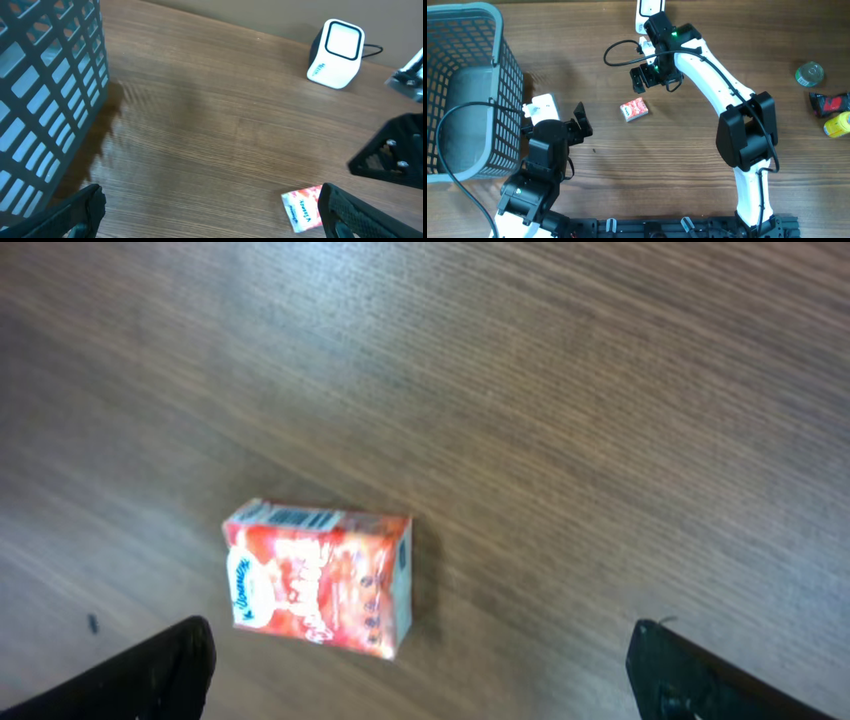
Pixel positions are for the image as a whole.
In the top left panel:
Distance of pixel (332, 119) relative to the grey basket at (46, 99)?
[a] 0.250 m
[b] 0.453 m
[b]
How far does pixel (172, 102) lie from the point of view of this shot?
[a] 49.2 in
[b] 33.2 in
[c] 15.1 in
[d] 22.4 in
[c]
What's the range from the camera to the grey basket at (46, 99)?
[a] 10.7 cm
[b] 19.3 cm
[b]
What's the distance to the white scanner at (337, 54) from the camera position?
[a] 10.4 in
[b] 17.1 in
[b]
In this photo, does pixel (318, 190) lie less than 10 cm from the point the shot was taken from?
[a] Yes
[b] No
[b]
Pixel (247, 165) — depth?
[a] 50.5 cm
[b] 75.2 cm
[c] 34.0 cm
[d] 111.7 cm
[c]
